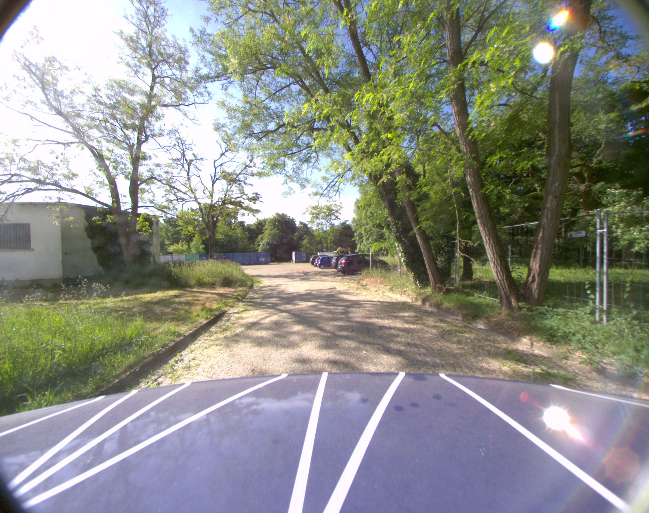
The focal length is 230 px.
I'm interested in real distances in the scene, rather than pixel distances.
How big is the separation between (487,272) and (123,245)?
2237cm

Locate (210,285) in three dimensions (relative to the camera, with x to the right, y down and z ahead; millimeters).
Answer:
(-6313, 1446, 12438)

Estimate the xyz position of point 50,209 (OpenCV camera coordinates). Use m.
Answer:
(-12.05, -2.17, 9.96)

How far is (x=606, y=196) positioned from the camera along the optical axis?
19.1 metres

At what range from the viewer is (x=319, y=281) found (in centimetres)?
1496

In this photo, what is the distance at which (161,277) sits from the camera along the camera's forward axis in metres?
12.2

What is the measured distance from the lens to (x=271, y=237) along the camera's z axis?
207 feet

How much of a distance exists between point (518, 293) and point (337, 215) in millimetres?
59200

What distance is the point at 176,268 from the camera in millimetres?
13546

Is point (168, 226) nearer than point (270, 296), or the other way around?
point (270, 296)

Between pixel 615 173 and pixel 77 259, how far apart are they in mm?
43877

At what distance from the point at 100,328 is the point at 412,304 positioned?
25.1 feet

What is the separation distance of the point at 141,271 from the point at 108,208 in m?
3.92

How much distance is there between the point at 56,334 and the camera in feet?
9.82

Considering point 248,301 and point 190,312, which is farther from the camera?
point 248,301

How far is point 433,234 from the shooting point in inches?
327

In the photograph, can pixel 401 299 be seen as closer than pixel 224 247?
Yes

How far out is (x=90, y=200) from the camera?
12.0 m

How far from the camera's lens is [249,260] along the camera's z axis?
47.1 metres

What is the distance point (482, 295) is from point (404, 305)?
2203 millimetres

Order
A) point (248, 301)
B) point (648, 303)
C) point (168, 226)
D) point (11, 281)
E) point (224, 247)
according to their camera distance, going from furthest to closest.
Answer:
point (224, 247) → point (168, 226) → point (11, 281) → point (248, 301) → point (648, 303)

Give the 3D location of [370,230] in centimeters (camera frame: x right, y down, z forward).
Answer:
(839, -531, 4269)

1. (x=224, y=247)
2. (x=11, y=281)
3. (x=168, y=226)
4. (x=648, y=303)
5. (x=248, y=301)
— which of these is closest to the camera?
(x=648, y=303)
